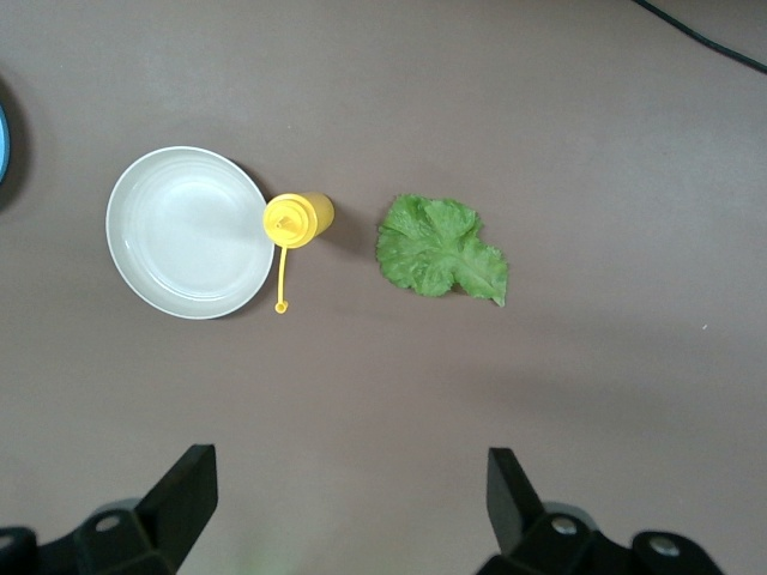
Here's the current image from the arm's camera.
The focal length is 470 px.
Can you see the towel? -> no
